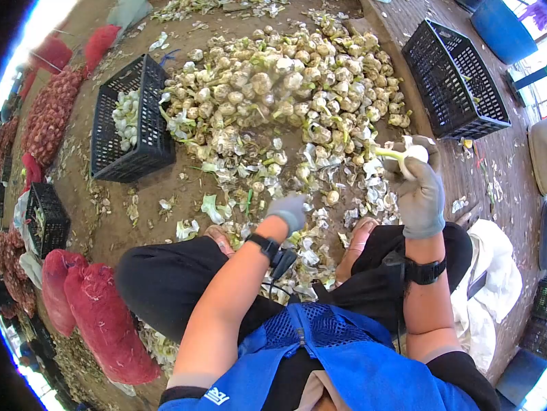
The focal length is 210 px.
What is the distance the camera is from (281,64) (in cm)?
50.3

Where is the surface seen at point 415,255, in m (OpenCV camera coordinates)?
(0.202, 0.072, 0.245)

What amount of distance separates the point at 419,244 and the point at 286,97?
22.09 inches

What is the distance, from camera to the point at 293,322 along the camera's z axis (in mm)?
324

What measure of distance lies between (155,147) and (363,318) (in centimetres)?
75.1

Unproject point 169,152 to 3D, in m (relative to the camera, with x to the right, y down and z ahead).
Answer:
(-0.410, -0.205, 0.730)

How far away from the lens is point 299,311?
341 mm

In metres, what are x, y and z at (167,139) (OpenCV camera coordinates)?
(-0.418, -0.252, 0.713)

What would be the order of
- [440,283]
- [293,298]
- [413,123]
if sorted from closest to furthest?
[440,283] → [293,298] → [413,123]

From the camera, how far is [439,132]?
1.814 ft

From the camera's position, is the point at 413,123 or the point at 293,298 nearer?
the point at 293,298

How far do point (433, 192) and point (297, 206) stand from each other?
307 mm

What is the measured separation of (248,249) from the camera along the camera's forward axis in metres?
0.367

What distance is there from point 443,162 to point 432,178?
58.8 cm

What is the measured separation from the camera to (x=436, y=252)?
0.221m

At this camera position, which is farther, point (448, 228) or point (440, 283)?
point (448, 228)

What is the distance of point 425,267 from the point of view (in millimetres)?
232

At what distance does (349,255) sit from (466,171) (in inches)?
24.10

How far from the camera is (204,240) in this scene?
61.3 centimetres

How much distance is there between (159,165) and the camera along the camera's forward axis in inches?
28.94

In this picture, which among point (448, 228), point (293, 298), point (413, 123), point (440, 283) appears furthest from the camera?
point (413, 123)

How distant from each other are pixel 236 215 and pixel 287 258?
1.187 feet
